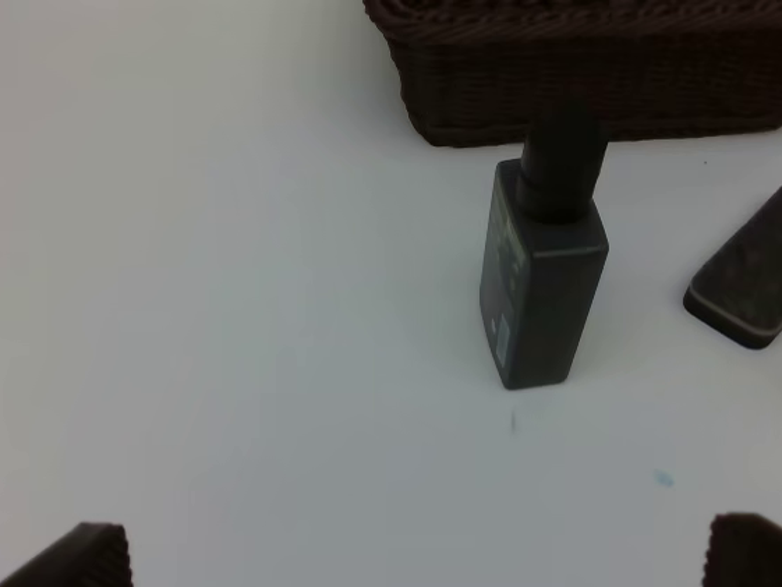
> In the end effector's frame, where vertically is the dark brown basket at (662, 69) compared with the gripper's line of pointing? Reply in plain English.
Move 3.0 centimeters up.
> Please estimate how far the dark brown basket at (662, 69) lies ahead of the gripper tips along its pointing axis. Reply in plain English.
38.4 centimeters ahead.
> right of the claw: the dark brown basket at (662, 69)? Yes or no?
Yes.
